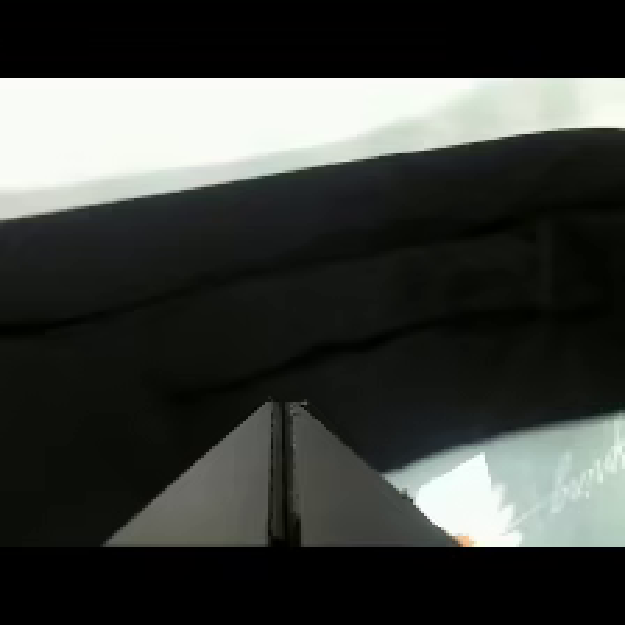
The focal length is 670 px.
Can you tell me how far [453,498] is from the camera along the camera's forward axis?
406 mm

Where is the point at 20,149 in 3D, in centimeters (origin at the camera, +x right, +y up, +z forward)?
(-11.1, 7.2, 27.6)

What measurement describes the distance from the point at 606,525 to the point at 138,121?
0.42 m

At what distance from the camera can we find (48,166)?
28.2cm

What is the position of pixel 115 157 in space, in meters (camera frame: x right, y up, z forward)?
(-0.078, 0.073, 0.297)

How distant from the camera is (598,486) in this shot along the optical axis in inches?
18.93

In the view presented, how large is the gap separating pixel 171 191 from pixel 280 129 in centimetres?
6.9

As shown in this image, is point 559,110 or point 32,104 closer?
point 32,104

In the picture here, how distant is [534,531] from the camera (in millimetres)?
446

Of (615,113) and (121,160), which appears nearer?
(121,160)

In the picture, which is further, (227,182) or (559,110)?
(559,110)

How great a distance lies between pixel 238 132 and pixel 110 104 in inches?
2.48

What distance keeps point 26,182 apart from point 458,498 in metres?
0.30

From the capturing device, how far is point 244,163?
0.33 m

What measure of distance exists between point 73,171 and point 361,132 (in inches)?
6.21

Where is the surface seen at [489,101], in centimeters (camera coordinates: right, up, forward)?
(12.3, 13.8, 41.7)

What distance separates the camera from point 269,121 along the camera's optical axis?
336mm

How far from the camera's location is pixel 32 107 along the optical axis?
0.28 metres

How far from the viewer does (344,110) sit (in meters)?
0.36

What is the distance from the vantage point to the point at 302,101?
34.6 cm

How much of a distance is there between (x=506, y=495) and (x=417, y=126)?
0.24 metres
